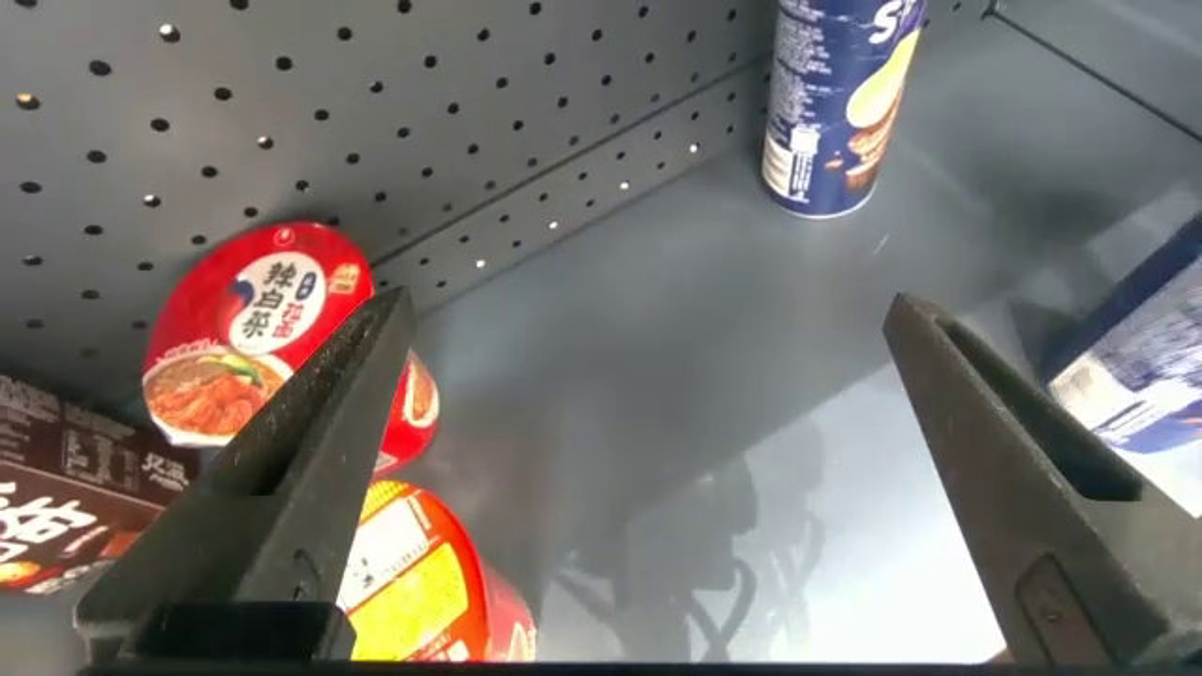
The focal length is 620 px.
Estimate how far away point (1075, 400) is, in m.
0.264
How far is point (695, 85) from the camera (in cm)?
33.8
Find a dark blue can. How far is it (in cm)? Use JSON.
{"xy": [846, 38], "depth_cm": 25.2}
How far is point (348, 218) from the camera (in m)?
0.290
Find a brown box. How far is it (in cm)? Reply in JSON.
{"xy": [94, 472], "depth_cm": 26.9}
